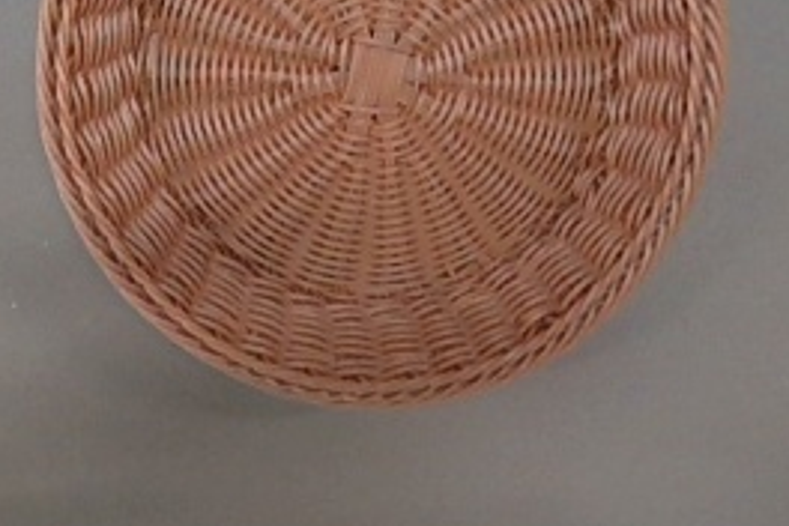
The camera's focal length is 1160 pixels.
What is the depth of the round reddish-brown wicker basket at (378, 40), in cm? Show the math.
Actual size ≈ 28.7 cm
Opposite edges: (40, 53), (721, 53)
Size in pixels = 721 − 40 = 681 px
Depth = focal length × actual size ÷ size in pixels = 1160 × 28.7 ÷ 681 = 48.9 cm
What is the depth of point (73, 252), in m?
0.572
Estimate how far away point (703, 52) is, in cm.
49.0
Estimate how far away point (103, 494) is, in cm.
61.4
